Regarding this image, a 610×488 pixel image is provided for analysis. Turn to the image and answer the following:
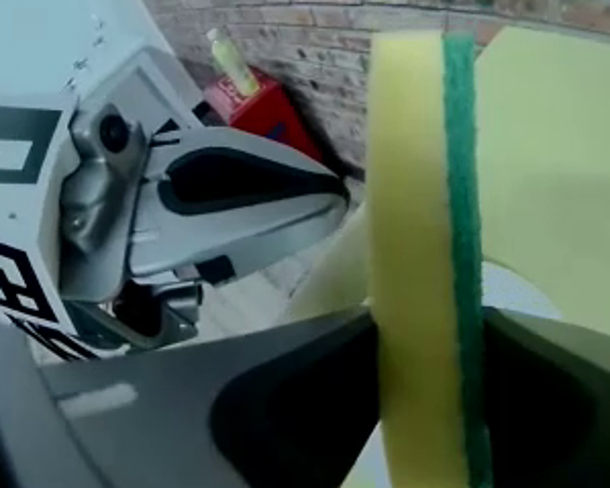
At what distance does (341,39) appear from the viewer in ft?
1.996

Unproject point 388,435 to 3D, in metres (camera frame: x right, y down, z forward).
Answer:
(0.023, 0.067, 0.103)

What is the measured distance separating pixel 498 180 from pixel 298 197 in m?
0.174

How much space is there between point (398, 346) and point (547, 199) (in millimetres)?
194

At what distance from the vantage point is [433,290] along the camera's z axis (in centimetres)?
8.6

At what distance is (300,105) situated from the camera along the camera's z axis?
1.061 m

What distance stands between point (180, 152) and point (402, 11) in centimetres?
47.5

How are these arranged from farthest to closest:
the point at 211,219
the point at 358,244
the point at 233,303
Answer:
the point at 233,303 → the point at 358,244 → the point at 211,219

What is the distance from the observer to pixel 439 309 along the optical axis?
8.6 centimetres

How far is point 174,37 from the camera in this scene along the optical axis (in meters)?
1.581

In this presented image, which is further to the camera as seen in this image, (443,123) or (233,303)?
(233,303)

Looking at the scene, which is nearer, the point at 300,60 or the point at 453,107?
the point at 453,107

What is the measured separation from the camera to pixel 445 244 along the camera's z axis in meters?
0.085

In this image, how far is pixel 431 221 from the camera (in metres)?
0.086

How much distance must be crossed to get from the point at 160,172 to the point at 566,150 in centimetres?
30.1

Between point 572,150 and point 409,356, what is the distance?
0.798 ft

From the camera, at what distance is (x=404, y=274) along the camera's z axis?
90 millimetres

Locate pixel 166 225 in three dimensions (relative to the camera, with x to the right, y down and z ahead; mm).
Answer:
(-63, -6, 150)

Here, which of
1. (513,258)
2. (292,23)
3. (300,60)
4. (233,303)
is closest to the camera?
(513,258)

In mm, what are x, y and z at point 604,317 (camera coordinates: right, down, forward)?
(181, 62, 140)

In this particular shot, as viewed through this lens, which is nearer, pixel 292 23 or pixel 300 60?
pixel 292 23

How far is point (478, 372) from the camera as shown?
8.6 cm
